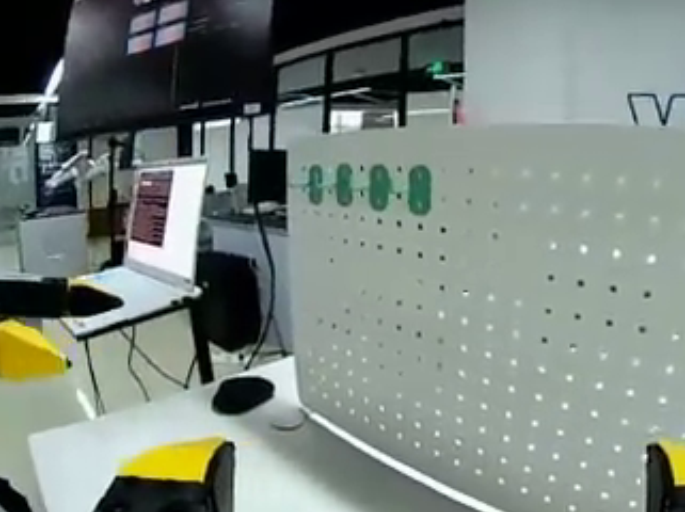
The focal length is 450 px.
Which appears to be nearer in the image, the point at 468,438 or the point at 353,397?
the point at 468,438

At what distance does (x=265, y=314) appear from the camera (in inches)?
113.86

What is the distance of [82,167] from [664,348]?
16.295ft

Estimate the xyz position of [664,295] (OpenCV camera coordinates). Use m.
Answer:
(0.212, 0.029, 0.245)

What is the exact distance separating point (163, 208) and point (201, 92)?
0.294 m

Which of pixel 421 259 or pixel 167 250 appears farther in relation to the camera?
pixel 167 250

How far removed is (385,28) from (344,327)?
13.843 ft

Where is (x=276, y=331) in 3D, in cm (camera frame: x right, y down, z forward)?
(-42.1, 47.2, 279.6)

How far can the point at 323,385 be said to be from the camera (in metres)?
0.561

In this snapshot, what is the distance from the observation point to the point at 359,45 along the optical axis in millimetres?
4337

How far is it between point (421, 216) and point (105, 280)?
2.560 ft

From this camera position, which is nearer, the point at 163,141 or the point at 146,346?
the point at 146,346

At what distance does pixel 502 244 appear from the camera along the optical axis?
1.117 ft

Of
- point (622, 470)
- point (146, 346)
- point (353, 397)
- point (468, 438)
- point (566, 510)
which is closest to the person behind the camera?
point (622, 470)

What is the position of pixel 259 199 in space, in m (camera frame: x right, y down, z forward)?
(-0.546, -0.360, 2.896)

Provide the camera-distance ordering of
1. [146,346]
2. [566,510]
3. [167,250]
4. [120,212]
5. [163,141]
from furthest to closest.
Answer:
[163,141]
[120,212]
[146,346]
[167,250]
[566,510]

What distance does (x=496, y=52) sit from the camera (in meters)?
2.666

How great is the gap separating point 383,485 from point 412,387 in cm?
12.4

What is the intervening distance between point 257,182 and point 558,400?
8.946 ft

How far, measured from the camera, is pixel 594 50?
2297 millimetres

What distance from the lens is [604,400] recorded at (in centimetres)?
28.6

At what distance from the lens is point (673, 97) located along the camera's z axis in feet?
6.530

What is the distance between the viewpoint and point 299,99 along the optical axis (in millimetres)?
4846
